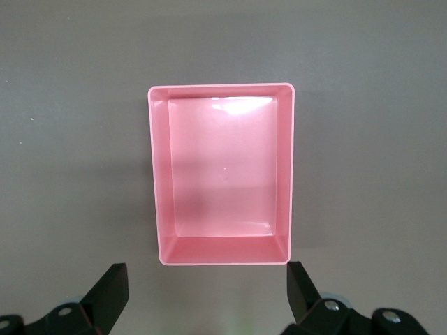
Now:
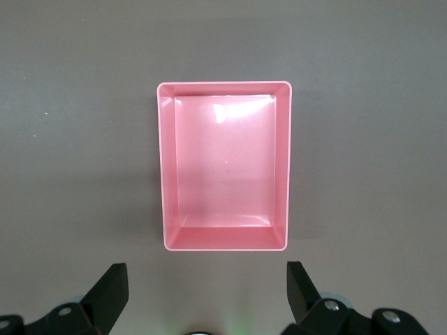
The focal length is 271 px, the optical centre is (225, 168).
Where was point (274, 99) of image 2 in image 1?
[275, 101]
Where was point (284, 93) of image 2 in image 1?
[286, 95]
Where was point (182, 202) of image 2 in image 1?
[179, 210]
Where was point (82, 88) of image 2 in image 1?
[69, 92]
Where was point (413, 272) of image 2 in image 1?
[423, 281]
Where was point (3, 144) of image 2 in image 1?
out of view
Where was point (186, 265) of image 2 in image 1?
[183, 276]
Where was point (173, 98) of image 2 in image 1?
[167, 102]
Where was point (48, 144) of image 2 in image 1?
[35, 151]
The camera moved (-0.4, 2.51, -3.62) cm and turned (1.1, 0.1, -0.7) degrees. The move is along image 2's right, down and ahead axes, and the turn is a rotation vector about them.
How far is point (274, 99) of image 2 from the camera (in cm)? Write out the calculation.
In image 1: (275, 101)
Lens distortion: small
With the camera's turn undone = (275, 101) rotated by (-1.1, -0.1, 0.7) degrees = (275, 107)
Disparity in y = 107 - 99 = 8 px, too small to triangulate
Estimated depth ≈ 57.7 cm
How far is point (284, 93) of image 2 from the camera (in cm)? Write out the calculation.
In image 1: (286, 95)
Lens distortion: small
With the camera's turn undone = (286, 95) rotated by (-1.1, -0.1, 0.7) degrees = (286, 101)
Disparity in y = 101 - 93 = 8 px, too small to triangulate
Estimated depth ≈ 51.0 cm
